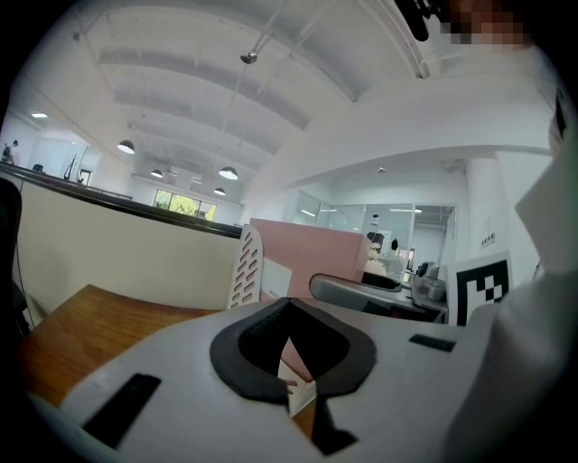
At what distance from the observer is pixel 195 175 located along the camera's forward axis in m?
4.916

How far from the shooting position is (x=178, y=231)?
0.348 m

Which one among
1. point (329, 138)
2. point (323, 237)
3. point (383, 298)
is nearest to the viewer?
point (383, 298)

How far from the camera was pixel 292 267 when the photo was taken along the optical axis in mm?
189

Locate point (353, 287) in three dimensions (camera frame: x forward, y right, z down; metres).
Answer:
(0.107, 0.055, 0.050)

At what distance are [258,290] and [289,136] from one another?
4.068 metres

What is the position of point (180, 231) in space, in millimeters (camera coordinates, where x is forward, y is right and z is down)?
(351, -335, 6)

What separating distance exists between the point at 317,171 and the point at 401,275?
271.5 centimetres

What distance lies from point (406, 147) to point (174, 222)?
6.292 ft

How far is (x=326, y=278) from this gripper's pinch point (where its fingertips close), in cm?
3.2

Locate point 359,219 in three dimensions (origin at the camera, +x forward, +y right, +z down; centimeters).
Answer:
(349.7, 192.4, -29.9)

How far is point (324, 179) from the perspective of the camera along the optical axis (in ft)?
7.577

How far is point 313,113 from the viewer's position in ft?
7.997

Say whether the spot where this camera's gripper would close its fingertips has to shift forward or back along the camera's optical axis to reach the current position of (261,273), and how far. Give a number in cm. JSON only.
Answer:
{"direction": "forward", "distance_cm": 12.5}

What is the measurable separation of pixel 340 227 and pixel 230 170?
11.450 ft

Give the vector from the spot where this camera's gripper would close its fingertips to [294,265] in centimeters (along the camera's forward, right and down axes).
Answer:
(7.7, -0.1, -0.4)

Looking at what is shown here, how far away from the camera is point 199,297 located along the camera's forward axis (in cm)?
37.6

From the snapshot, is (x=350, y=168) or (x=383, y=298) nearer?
(x=383, y=298)

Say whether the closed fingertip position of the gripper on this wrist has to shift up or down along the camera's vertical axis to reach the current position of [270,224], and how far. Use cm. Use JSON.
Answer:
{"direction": "up", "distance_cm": 6.3}

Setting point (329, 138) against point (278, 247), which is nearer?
point (278, 247)

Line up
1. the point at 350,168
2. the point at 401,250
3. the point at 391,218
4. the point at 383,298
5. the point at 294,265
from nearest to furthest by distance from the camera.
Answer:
the point at 383,298
the point at 294,265
the point at 350,168
the point at 401,250
the point at 391,218

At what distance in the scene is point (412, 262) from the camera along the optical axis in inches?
152.49

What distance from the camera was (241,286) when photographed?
0.276 m

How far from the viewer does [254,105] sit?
93.88 inches

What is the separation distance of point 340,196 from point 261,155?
2.960 m

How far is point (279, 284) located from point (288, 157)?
11.908 ft

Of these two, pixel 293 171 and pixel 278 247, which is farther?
pixel 293 171
